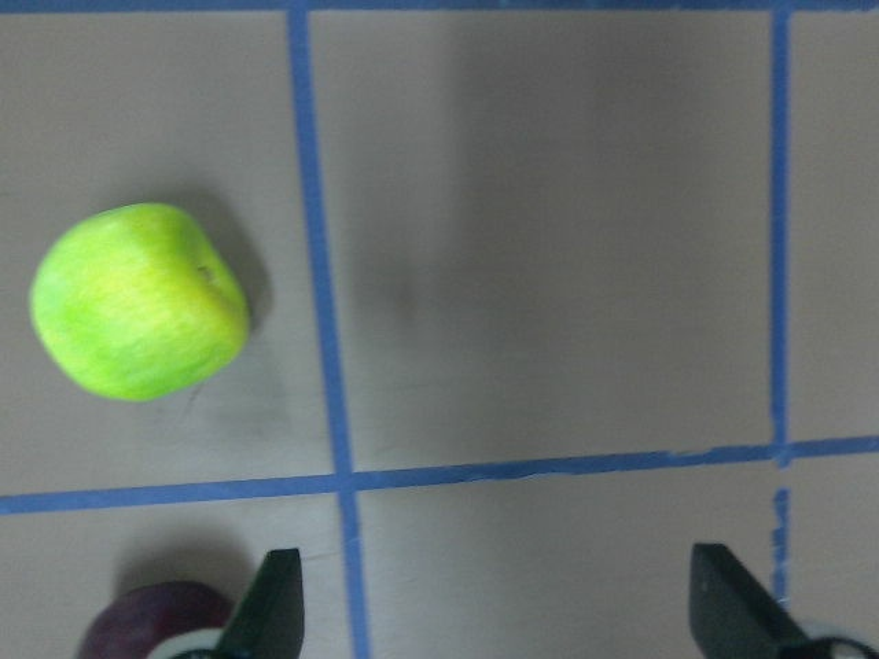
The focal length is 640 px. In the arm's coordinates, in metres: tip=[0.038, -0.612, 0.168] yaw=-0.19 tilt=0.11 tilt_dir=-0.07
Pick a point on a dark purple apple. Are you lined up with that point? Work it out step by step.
Dark purple apple: at (151, 614)
Going straight down, the gripper lands at: (434, 410)
Offset right in the image ≈ -0.133 m
Offset up in the image ≈ -0.080 m
Image right, in the arm's axes = (cos(yaw), sin(yaw)) = (cos(-0.19), sin(-0.19)) = (0.982, -0.189)
Image up, in the arm's axes = (-sin(yaw), cos(yaw)) = (0.189, 0.982)
Move = offset right × image right + offset up × image up = -0.133 × (0.982, -0.189) + (-0.080) × (0.189, 0.982) = (-0.146, -0.053) m
Goal = tip + move = (0.038, -0.612) + (-0.146, -0.053) = (-0.108, -0.665) m
Length of the move = √((-0.146)² + (-0.053)²) = 0.155 m
Lined up (within 0.02 m)? 0.155 ≥ 0.02, so no
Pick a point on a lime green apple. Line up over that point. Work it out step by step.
Lime green apple: at (139, 308)
Going straight down, the gripper lands at: (434, 410)
Offset right in the image ≈ -0.116 m
Offset up in the image ≈ 0.061 m
Image right, in the arm's axes = (cos(yaw), sin(yaw)) = (cos(-0.19), sin(-0.19)) = (0.982, -0.189)
Image up, in the arm's axes = (-sin(yaw), cos(yaw)) = (0.189, 0.982)
Move = offset right × image right + offset up × image up = -0.116 × (0.982, -0.189) + 0.061 × (0.189, 0.982) = (-0.102, 0.082) m
Goal = tip + move = (0.038, -0.612) + (-0.102, 0.082) = (-0.064, -0.530) m
Length of the move = √((-0.102)² + 0.082²) = 0.131 m
Already lined up (within 0.02 m)? 0.131 ≥ 0.02, so no
